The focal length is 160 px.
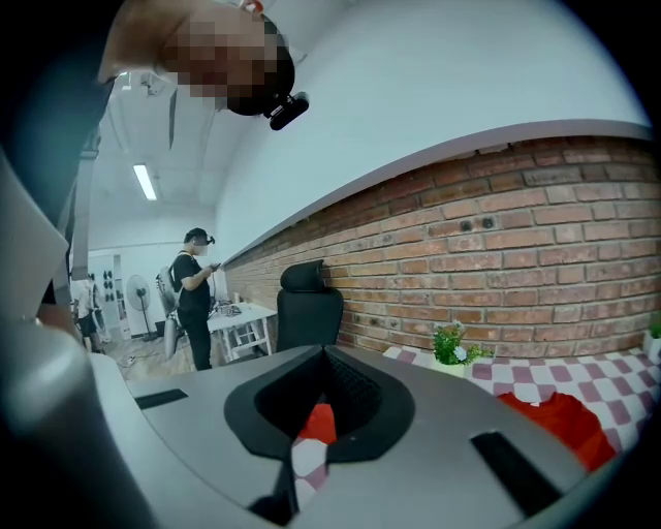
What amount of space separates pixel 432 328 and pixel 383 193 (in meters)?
0.557

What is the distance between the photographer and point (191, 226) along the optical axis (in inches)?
119.09

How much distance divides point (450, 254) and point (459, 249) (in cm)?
3.2

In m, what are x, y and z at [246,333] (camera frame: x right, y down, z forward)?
(-0.739, 0.582, 1.277)

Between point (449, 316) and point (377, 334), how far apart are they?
0.323m

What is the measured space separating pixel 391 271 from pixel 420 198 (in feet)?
0.970

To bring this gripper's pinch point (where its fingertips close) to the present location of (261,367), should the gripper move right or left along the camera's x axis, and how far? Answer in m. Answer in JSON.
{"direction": "left", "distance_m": 0.028}

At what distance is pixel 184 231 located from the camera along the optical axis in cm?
293.5

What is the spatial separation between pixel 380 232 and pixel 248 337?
138.6cm

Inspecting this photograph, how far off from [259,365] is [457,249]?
1.933ft

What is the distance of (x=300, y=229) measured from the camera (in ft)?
3.295

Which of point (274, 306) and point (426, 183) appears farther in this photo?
point (274, 306)

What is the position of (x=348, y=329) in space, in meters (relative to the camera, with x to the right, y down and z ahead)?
(0.114, 0.316, 0.793)

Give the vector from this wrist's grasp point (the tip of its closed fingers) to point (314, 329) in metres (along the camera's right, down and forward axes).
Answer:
(-0.056, 0.247, 0.649)

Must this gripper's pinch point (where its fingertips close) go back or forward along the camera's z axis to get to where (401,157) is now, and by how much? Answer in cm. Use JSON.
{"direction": "forward", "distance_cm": 27.7}

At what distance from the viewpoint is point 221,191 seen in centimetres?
251.3

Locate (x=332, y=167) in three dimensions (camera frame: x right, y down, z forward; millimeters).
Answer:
(21, -422, 577)

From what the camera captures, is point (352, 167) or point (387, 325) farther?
point (387, 325)

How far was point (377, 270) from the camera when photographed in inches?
25.36

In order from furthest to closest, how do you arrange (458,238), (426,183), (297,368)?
(426,183) > (458,238) > (297,368)

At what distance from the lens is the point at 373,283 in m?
0.666

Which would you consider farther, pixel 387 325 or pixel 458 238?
pixel 387 325

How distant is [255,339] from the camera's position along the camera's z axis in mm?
1310

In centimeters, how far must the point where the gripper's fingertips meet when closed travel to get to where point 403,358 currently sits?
55.6

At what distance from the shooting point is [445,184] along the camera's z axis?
0.411 meters

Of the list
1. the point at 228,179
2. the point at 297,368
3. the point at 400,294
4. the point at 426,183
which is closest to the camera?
the point at 297,368

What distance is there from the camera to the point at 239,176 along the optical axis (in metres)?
1.574
